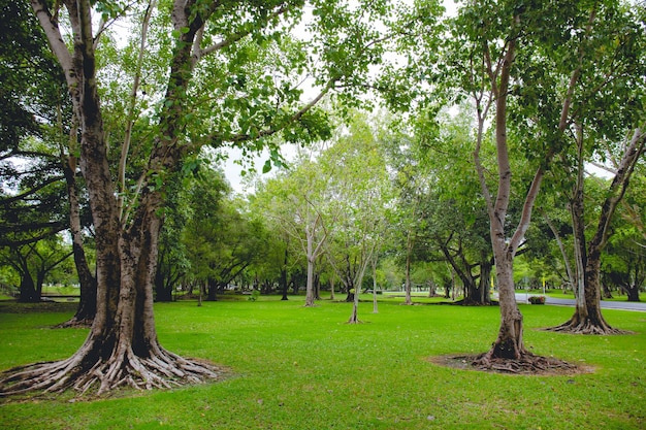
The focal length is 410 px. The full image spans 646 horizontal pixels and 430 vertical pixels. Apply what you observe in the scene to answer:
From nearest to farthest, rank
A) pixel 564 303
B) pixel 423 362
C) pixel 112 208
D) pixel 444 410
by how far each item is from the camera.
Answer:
1. pixel 444 410
2. pixel 112 208
3. pixel 423 362
4. pixel 564 303

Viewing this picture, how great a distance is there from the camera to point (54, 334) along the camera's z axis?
1386 cm

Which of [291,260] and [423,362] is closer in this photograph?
[423,362]

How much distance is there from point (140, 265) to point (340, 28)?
6714 millimetres

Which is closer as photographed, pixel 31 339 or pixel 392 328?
pixel 31 339

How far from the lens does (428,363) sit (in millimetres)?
9680

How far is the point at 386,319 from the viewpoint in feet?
71.3

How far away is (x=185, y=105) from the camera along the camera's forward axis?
19.8 feet

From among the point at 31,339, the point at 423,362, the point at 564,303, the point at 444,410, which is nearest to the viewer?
the point at 444,410

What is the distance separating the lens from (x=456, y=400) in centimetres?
665

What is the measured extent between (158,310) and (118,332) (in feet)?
66.0

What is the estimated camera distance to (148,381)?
23.9ft

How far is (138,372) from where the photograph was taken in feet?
24.7

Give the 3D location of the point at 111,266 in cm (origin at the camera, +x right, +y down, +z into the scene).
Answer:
(-411, 101, 798)

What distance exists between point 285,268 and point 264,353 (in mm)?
34452

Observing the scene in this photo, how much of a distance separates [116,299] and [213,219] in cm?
3014

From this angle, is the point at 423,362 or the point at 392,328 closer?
the point at 423,362

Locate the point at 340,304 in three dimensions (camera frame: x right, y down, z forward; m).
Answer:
(1.53, 8.07, 36.84)

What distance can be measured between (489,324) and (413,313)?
6765 mm

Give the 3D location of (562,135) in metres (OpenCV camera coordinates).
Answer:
(5.50, -1.82, 9.40)

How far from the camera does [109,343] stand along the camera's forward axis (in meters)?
7.80

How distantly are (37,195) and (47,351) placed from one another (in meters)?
16.1

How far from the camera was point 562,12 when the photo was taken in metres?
7.45
